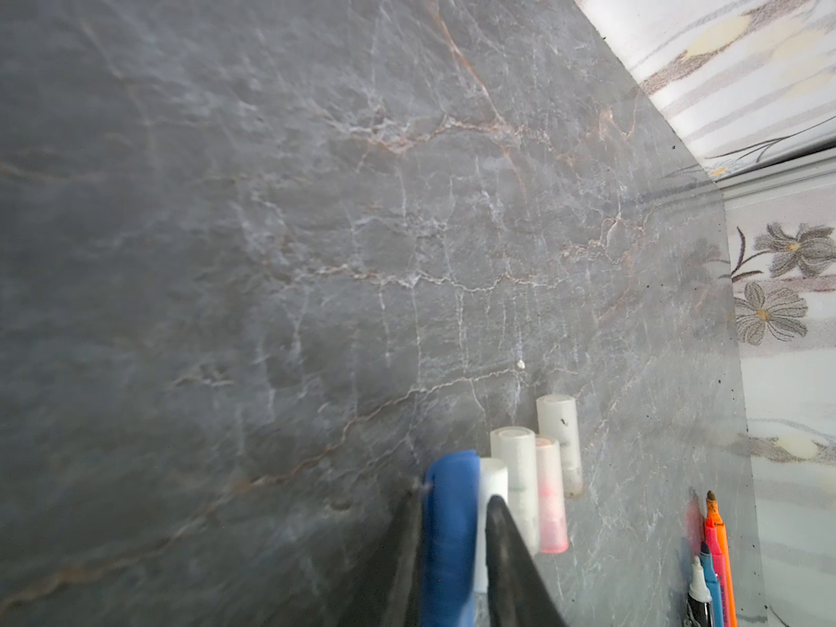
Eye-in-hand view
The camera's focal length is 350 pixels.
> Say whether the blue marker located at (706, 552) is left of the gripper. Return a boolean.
false
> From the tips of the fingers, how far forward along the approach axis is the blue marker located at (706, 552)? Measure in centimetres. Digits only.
11.2
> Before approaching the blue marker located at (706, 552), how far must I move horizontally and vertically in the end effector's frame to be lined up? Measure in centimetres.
21.5 right; 21.2 down
